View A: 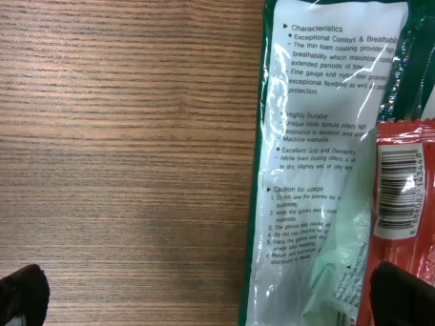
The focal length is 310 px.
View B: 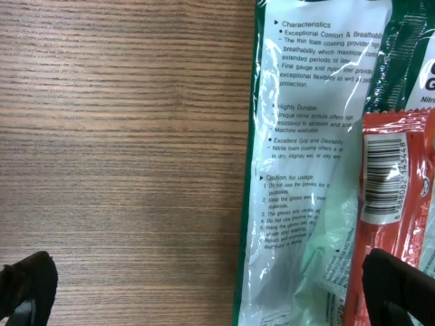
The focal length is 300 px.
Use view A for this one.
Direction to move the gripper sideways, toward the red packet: right.
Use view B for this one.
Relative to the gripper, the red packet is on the right.
